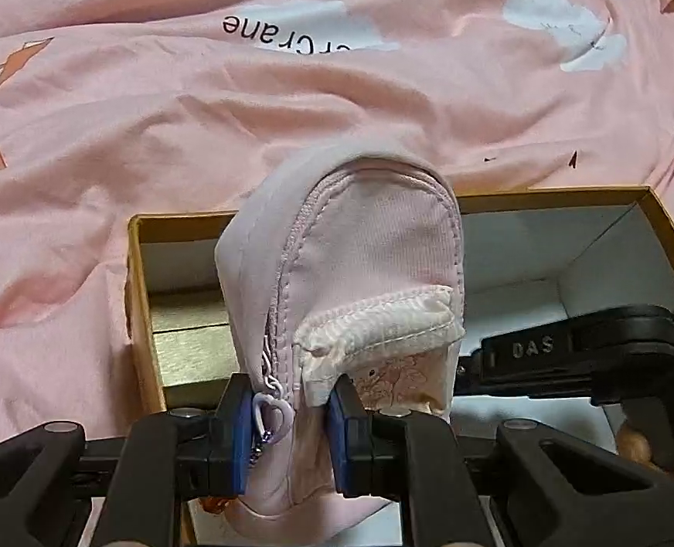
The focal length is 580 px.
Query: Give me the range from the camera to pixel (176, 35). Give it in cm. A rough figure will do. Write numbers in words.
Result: thirty-nine centimetres
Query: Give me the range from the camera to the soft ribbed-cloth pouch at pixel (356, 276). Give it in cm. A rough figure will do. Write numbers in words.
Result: thirteen centimetres
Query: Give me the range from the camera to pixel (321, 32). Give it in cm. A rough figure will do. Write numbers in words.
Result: forty-five centimetres
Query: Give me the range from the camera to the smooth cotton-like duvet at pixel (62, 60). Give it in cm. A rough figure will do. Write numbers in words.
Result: thirty-three centimetres
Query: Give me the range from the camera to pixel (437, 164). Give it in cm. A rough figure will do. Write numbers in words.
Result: forty-one centimetres
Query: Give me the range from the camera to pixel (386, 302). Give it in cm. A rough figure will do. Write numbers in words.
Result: thirteen centimetres
